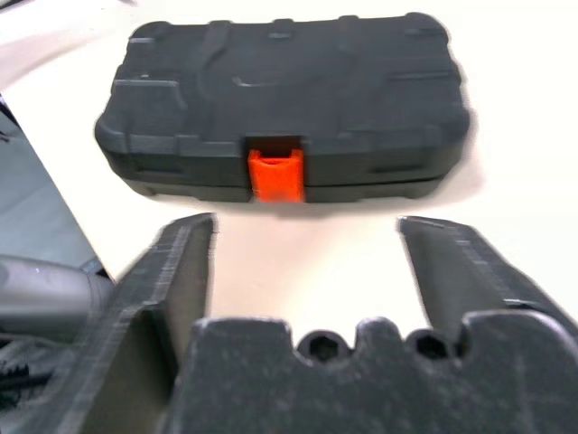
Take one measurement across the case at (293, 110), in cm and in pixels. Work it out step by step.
Actual size ≈ 22.4 cm
Endpoints: (99, 117), (464, 104)
Apparent size = √((464 - 99)² + (117 - 104)²) = 365 px
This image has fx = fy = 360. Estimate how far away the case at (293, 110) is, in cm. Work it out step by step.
Depth = focal length · actual size / apparent size = 360 · 22.4 / 365 = 22.1 cm
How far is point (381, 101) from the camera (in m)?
0.22
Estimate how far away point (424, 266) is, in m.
0.09
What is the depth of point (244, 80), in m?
0.23
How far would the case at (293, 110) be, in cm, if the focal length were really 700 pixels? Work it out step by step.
Depth = focal length · actual size / apparent size = 700 · 22.4 / 365 = 43.0 cm
